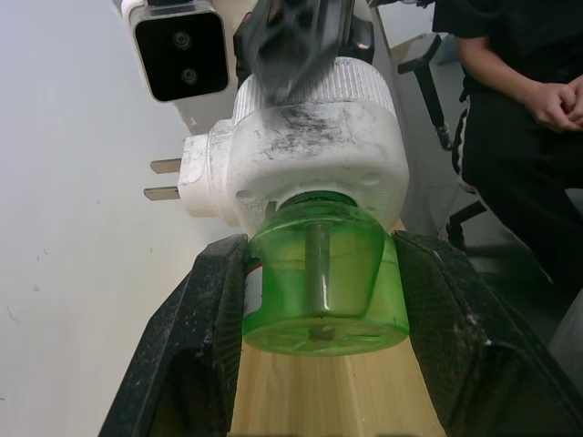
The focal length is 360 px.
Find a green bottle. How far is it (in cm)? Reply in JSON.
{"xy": [324, 291], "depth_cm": 7.3}
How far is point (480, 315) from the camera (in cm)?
6.1
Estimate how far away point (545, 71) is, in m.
0.88
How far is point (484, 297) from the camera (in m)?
0.06
